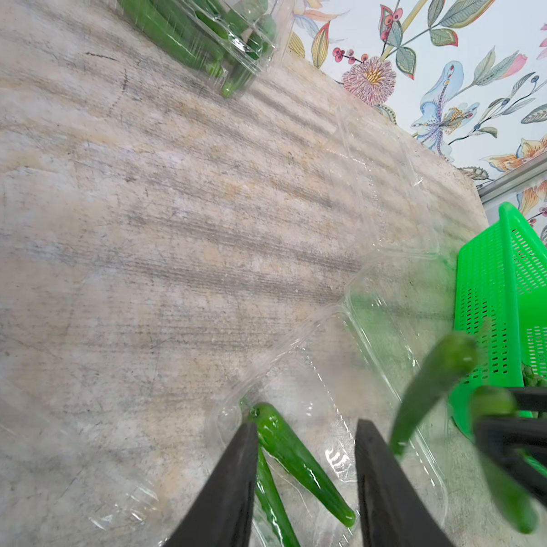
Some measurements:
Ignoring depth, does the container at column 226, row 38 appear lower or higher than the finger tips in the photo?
higher
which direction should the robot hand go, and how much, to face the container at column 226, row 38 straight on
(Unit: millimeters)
left: 73 millimeters, up: 134 millimeters
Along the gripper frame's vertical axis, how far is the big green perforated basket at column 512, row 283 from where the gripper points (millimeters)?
down: 89 millimeters
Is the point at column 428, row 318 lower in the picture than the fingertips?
no
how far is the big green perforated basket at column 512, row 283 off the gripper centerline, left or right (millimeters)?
right: 236 millimeters
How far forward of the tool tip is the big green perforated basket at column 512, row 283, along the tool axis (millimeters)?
247 millimeters
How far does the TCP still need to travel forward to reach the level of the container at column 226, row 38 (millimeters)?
267 millimeters
